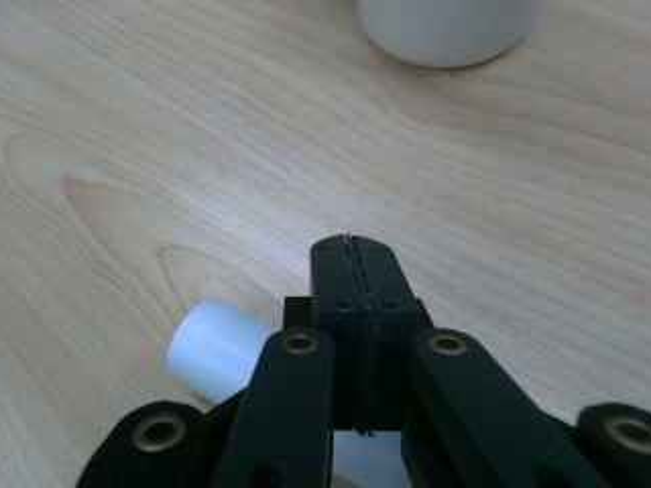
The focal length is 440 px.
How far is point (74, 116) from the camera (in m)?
0.192
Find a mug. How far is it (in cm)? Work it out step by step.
Location: (436, 33)
Edges: (367, 33), (525, 33)
Apparent span = 525 − 367 = 158 px
True span ≈ 5.9 cm
Depth = focal length × true span / apparent span = 440 × 5.9 / 158 = 16.4 cm
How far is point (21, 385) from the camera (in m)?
0.143
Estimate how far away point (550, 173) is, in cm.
14.6
